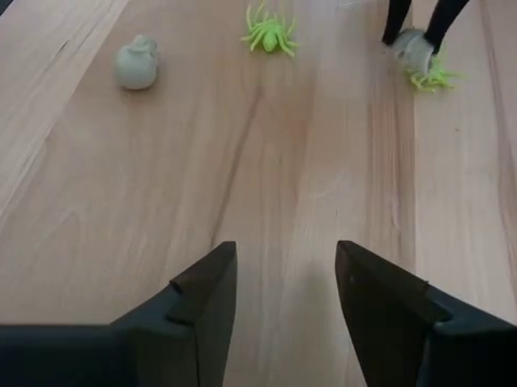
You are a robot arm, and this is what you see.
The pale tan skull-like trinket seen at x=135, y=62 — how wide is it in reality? approx. 0.6 inches
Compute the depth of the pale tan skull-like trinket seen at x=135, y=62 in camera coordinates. approx. 5.3 inches
